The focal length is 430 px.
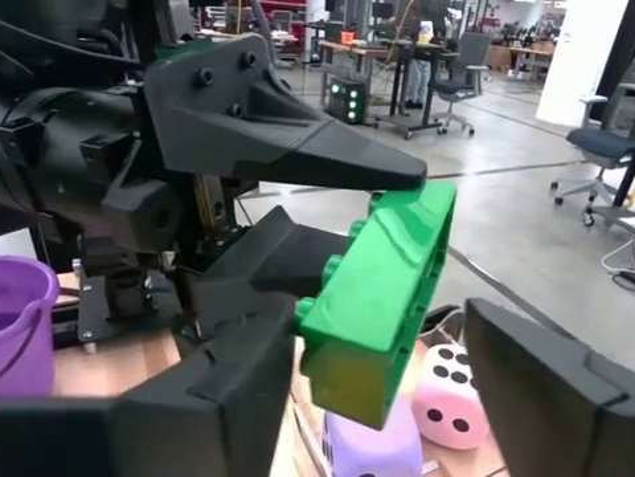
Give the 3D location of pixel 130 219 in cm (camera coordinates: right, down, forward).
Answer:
(-6.4, -0.7, 15.1)

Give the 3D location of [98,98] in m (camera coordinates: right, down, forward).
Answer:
(-0.085, -0.055, 0.173)

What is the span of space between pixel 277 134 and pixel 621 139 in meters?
3.337

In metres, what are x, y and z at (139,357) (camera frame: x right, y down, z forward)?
(-0.224, 0.150, 0.557)

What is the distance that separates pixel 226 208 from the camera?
18.6cm

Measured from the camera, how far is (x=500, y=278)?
7.960 ft

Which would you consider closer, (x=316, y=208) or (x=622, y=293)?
(x=622, y=293)

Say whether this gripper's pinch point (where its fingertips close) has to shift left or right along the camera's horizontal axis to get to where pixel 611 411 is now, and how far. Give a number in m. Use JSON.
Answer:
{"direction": "right", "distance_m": 0.022}

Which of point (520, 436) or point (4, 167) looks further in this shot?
point (4, 167)

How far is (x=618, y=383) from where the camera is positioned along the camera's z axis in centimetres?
6.1

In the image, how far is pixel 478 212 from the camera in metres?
3.204

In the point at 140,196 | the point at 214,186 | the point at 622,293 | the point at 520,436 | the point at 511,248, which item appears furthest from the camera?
the point at 511,248

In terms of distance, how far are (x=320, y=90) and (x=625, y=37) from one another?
348.1 centimetres

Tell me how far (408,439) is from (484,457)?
5.59 inches

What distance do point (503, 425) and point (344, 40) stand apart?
590.7 cm

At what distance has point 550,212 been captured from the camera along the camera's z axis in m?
3.283

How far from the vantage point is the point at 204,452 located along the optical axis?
2.16 inches

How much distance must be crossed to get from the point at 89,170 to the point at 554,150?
17.814 feet

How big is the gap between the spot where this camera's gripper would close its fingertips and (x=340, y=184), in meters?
0.043

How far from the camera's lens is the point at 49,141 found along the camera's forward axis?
0.167 m

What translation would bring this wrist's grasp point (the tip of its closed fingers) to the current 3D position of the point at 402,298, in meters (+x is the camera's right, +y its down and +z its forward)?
(0.002, -0.006, -0.013)

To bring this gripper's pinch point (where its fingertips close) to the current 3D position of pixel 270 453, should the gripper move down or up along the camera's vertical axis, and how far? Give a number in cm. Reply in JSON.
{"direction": "down", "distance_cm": 2.3}

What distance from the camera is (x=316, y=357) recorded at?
0.096 meters

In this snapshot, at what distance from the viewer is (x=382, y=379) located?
0.091m

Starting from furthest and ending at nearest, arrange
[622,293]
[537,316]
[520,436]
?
1. [622,293]
2. [537,316]
3. [520,436]

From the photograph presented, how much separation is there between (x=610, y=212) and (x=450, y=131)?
2555mm

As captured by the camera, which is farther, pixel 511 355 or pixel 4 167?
pixel 4 167
